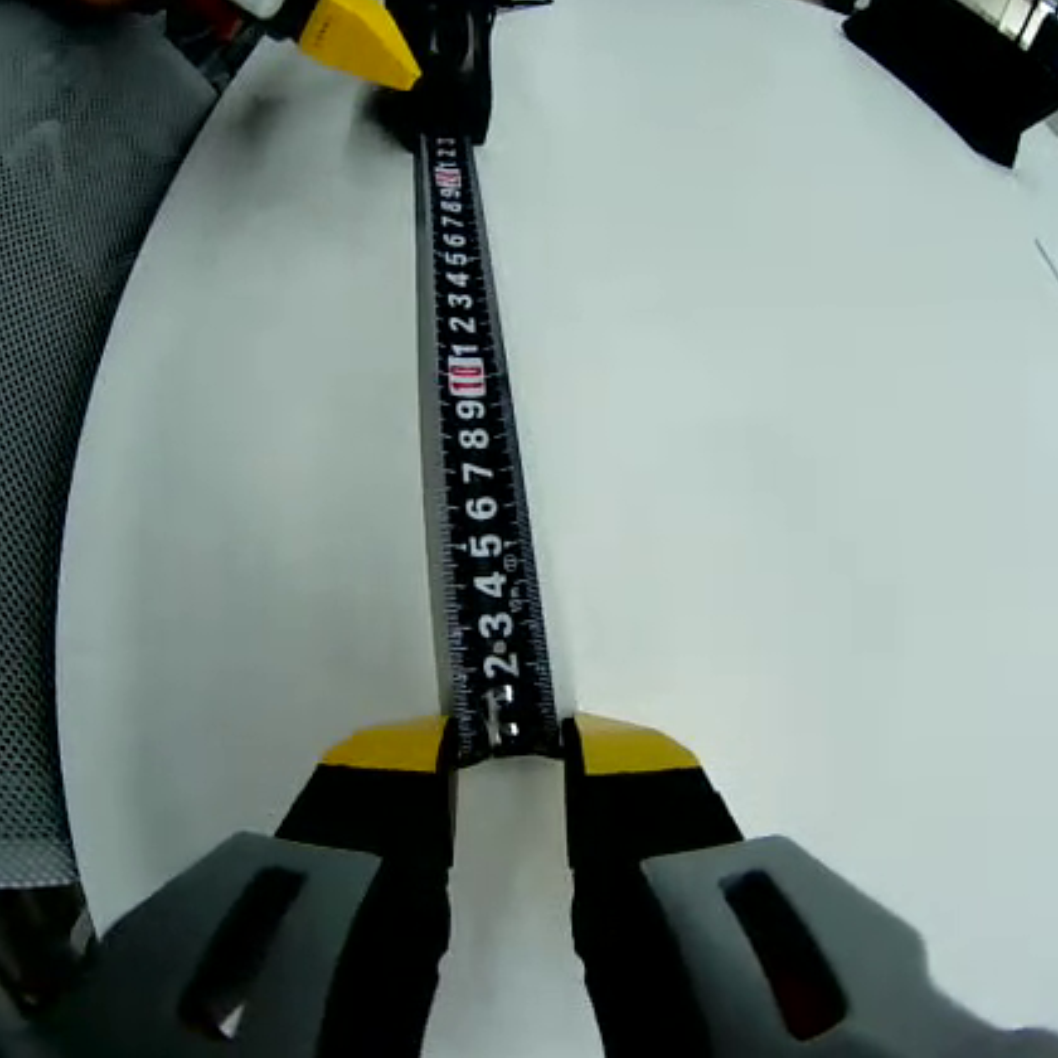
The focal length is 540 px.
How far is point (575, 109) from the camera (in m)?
0.228
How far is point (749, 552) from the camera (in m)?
0.143
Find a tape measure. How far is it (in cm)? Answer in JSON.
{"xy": [492, 623], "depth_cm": 12.0}
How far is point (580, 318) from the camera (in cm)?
17.4
